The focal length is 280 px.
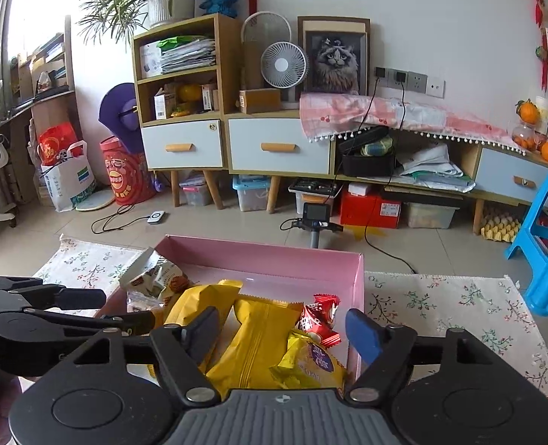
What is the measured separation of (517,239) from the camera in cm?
76.9

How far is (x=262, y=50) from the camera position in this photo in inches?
36.81

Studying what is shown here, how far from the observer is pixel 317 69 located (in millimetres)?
1022

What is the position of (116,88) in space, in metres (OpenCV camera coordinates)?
(-0.730, -0.636, 1.037)

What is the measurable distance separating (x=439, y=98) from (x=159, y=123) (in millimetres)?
1170

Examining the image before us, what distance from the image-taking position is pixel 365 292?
12.22 inches

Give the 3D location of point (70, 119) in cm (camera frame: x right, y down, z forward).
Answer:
(-135.5, -71.8, 141.4)

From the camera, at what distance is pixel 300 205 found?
3.617 ft

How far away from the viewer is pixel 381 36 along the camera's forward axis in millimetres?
904

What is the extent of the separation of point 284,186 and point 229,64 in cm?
53.8

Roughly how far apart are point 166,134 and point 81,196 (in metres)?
0.830

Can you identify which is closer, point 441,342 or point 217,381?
point 441,342

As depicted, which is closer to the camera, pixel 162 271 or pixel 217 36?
pixel 162 271

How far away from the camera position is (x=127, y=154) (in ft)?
3.913

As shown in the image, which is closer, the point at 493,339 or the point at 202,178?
the point at 493,339

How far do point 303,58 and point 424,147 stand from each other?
557mm

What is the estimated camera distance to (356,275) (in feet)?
0.995
